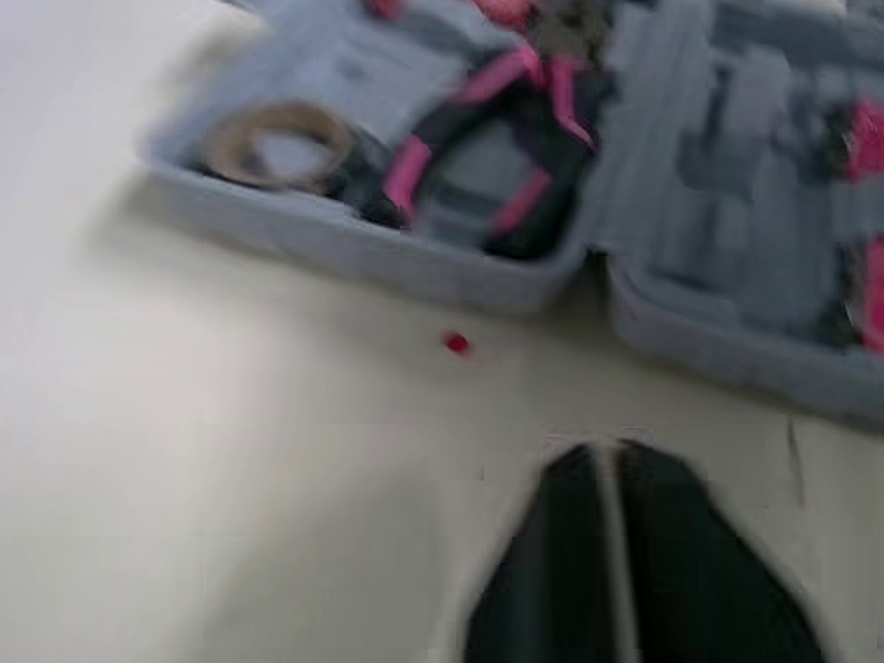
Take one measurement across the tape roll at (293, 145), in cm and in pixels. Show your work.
Physical span ≈ 4.4 cm
Endpoints: (207, 138), (352, 151)
Apparent span = √((352 − 207)² + (151 − 138)²) = 146 px
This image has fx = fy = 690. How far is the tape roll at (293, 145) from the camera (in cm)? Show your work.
Depth = focal length × physical span / apparent span = 690 × 4.4 / 146 = 20.8 cm
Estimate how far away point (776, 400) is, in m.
0.182
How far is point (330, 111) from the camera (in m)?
0.209
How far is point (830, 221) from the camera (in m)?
0.220
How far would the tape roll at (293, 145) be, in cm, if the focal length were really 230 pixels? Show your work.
Depth = focal length × physical span / apparent span = 230 × 4.4 / 146 = 6.9 cm
